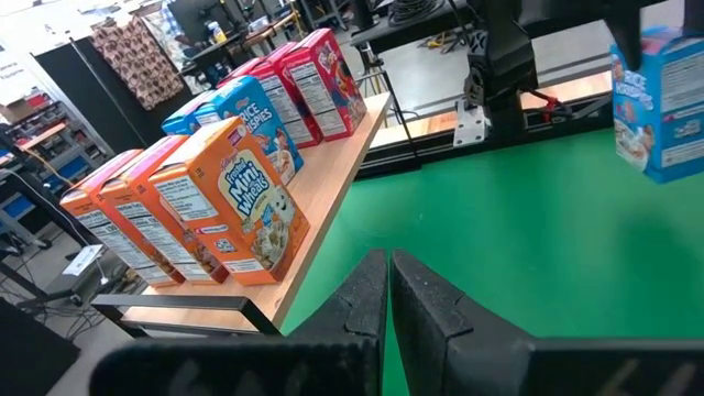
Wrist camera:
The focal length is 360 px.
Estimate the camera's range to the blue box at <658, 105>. approx. 11.6 inches
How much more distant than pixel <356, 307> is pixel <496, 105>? approx. 18.4 inches
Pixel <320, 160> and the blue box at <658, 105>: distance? approx. 13.3 inches
